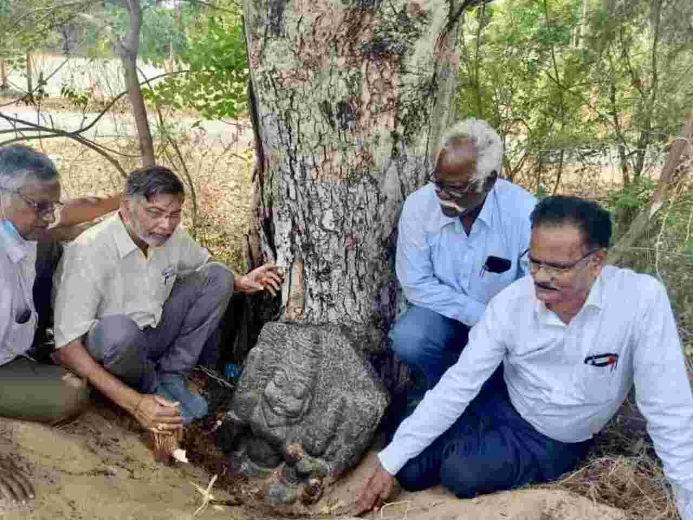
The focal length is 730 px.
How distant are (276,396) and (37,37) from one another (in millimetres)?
3223

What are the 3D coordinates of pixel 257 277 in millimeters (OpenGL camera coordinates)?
(-440, -84, -3574)

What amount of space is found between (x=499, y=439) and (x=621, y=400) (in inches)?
19.1

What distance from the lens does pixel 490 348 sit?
2711mm

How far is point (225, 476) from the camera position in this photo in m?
3.32

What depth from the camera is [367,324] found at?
3.51 meters

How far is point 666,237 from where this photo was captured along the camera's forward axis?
351 centimetres

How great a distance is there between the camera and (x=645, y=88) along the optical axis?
198 inches

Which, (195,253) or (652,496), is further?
(195,253)

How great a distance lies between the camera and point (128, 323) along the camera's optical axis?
3008 mm

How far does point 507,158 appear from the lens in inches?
208

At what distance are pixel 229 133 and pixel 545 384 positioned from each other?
15.6 ft

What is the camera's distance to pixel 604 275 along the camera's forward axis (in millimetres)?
2573

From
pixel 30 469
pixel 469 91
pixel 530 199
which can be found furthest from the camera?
pixel 469 91

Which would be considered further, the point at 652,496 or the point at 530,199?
the point at 530,199

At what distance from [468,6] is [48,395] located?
2409 mm

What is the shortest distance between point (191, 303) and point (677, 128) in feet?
10.7

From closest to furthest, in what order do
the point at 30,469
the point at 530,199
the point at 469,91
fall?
the point at 30,469, the point at 530,199, the point at 469,91

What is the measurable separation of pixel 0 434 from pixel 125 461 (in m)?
0.50

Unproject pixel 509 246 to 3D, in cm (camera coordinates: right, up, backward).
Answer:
(72, 6, -322)

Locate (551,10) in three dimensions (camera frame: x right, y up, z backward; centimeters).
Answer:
(148, 180, -526)

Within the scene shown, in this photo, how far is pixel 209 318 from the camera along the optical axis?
137 inches

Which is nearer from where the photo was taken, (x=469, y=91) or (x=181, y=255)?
(x=181, y=255)
